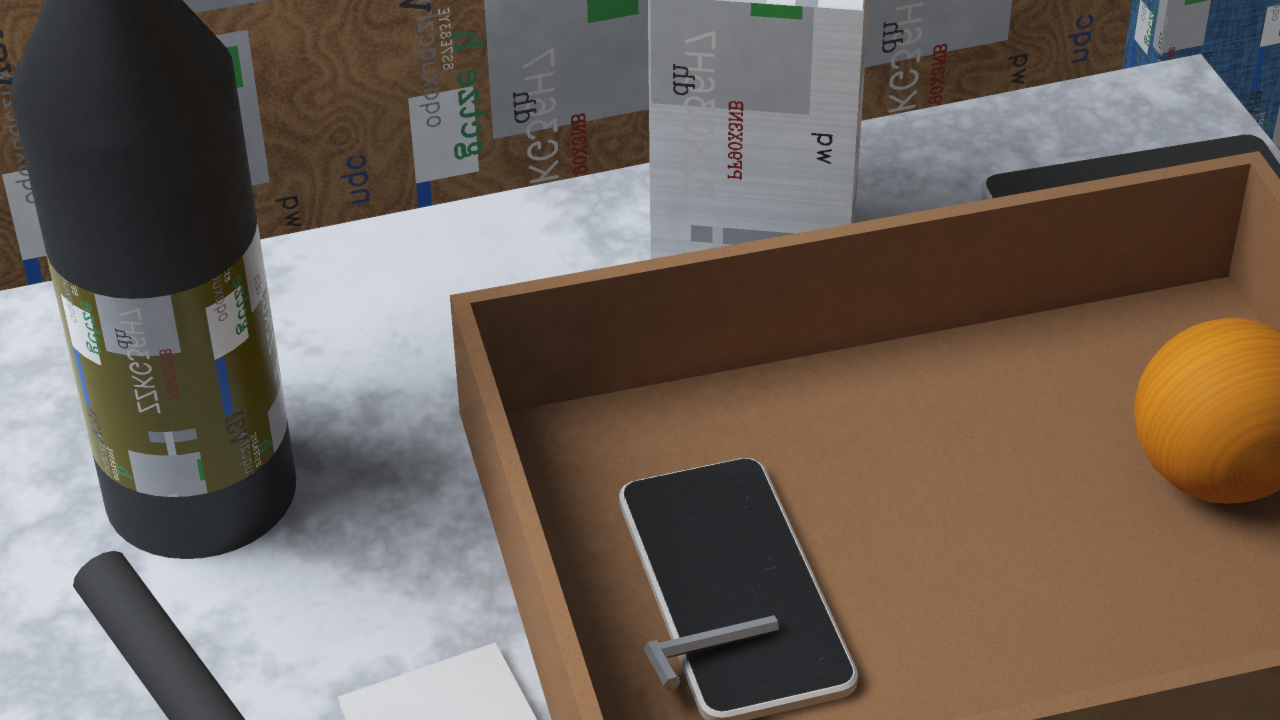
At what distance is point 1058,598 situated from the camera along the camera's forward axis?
1.063 m

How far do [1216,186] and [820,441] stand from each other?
23.3 centimetres

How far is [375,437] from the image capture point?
114.6cm

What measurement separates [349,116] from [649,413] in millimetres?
304

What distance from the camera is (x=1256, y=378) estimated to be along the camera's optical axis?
3.443ft

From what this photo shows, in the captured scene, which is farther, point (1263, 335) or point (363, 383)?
point (363, 383)

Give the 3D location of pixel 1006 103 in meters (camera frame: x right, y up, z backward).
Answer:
(0.201, 0.141, -1.334)

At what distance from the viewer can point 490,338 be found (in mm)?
1120

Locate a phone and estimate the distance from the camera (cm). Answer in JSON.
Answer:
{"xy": [735, 575], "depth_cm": 106.4}

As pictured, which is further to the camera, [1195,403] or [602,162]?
[602,162]

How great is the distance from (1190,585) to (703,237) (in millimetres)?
304

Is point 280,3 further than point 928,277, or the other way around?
point 280,3

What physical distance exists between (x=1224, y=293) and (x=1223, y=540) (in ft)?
0.560

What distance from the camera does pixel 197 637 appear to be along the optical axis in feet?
3.464

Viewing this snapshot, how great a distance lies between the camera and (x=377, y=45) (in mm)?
1324

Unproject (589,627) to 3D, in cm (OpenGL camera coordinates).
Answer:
(-2.2, -11.6, -105.4)

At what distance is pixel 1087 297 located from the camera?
120.4 centimetres

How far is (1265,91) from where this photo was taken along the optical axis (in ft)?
7.732
